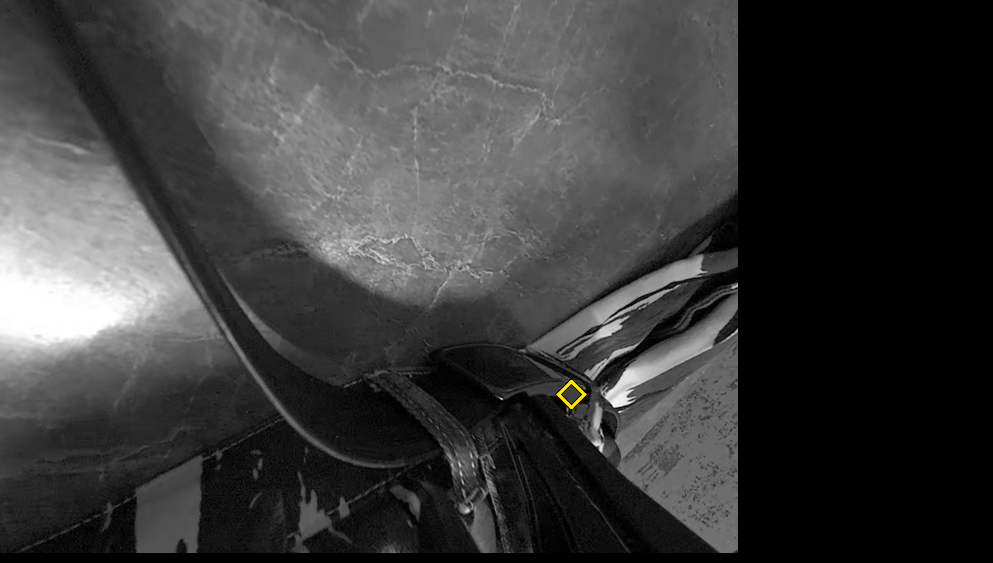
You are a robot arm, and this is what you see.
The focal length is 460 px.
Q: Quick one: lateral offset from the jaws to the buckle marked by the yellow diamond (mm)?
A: right: 100 mm
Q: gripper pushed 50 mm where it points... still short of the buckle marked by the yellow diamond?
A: yes
